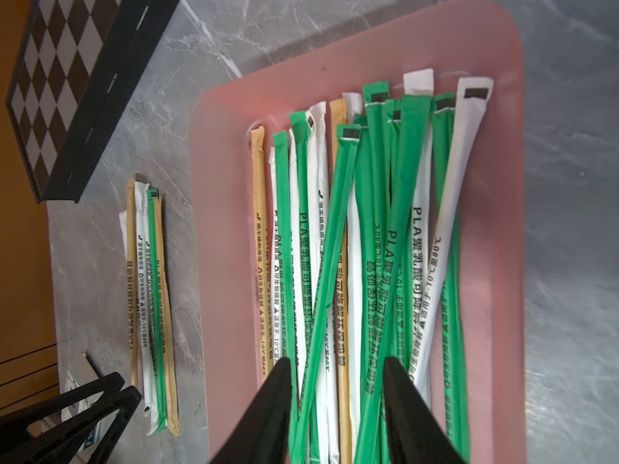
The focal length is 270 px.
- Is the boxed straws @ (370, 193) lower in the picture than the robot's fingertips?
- no
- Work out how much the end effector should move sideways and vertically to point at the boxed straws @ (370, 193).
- 1.8 cm right and 3.0 cm up
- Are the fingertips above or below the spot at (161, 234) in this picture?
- below
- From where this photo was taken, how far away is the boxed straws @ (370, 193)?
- approx. 15.8 cm
